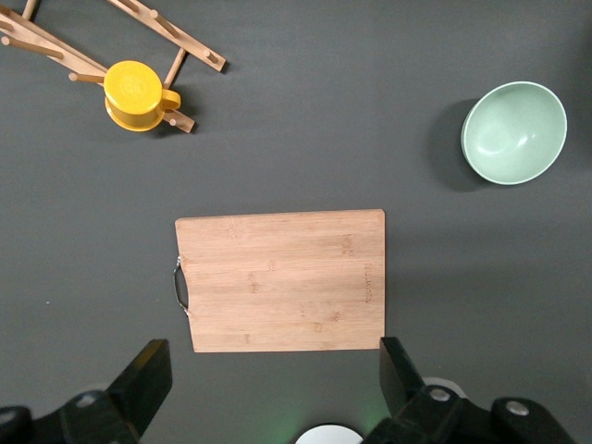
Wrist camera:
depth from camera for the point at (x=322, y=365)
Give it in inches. 24.9
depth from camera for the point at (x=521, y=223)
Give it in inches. 22.0
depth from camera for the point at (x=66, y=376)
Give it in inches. 26.1
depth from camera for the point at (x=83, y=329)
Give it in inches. 25.1
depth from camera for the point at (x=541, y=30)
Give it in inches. 19.6
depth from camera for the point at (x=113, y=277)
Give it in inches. 24.1
